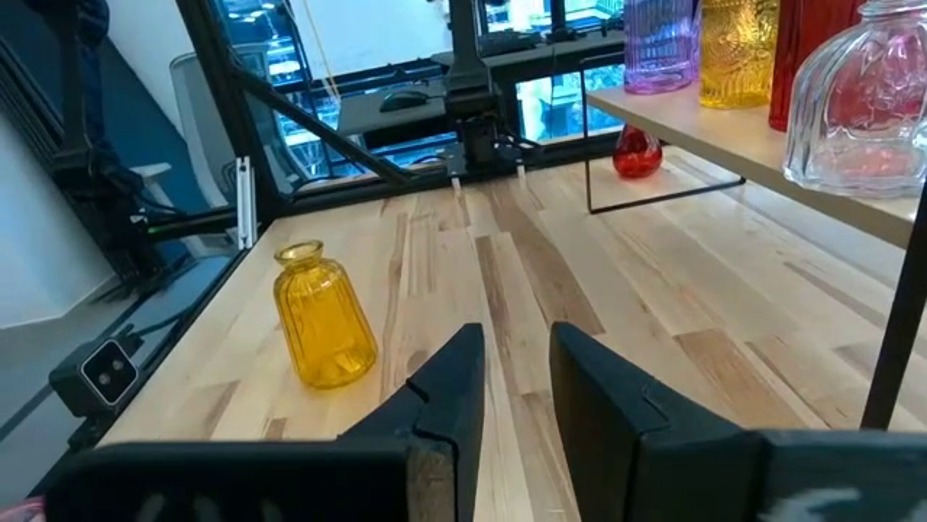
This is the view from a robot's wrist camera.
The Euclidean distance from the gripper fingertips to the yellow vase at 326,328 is 10.8in.
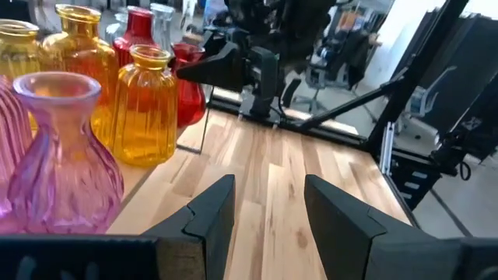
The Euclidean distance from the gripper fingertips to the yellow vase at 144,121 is 6.7in.
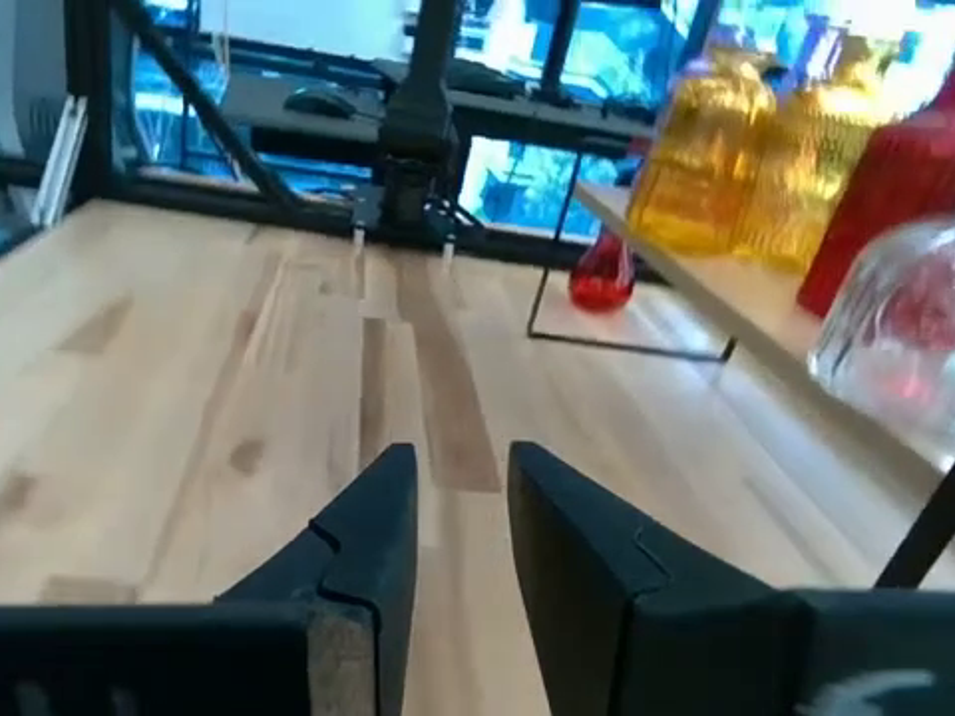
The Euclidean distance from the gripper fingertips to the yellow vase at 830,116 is 14.3in.
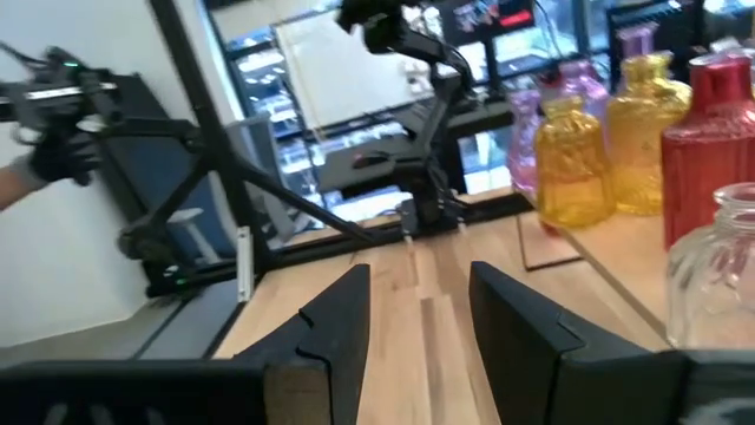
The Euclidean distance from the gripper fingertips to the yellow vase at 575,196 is 10.3in.
